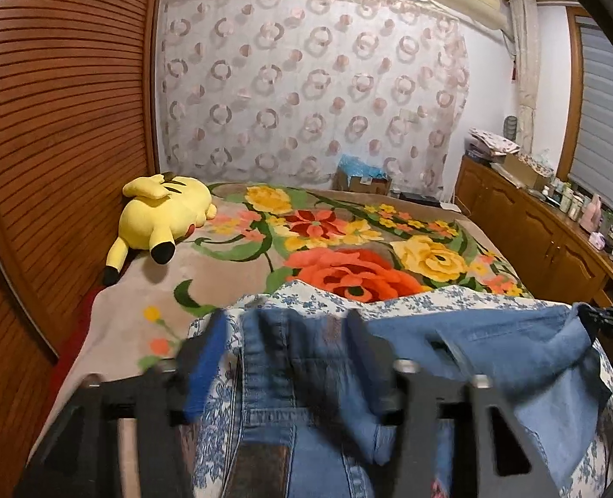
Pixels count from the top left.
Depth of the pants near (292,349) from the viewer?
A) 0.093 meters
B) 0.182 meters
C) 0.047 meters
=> B)
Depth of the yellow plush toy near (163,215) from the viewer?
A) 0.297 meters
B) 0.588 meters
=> B)
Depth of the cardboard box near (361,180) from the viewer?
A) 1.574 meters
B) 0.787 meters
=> A)
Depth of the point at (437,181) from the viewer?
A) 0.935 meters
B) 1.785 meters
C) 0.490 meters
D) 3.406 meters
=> B)
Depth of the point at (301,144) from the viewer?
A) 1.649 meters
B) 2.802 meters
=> A)
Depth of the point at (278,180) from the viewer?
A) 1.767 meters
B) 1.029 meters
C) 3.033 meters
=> A)
